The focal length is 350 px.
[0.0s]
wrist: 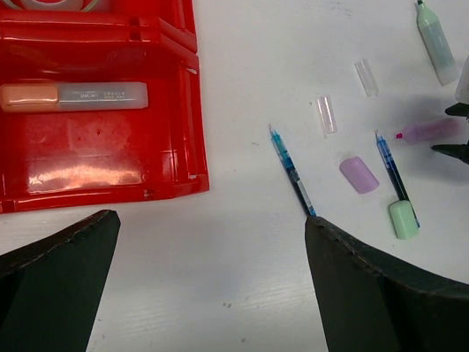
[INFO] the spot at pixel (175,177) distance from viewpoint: 13 in
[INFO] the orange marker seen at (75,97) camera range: 11 in
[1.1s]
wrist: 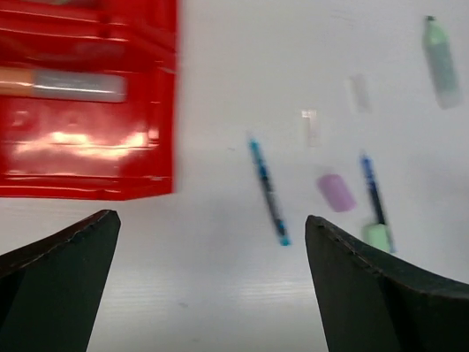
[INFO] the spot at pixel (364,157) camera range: 15 in
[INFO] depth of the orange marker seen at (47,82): 11 in
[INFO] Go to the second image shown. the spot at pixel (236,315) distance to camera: 14 in
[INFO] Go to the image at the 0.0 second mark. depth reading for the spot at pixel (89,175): 12 in
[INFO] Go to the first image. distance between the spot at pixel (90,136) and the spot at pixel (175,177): 3 in
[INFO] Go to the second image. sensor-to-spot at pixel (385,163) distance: 15 in
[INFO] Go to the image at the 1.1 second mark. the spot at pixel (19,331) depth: 3 in
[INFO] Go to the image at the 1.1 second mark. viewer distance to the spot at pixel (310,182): 14 in
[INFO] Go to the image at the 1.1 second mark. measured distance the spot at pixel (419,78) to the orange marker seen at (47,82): 15 in
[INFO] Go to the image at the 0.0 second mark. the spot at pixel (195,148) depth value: 11 in
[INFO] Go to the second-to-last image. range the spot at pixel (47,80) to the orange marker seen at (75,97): 1 in
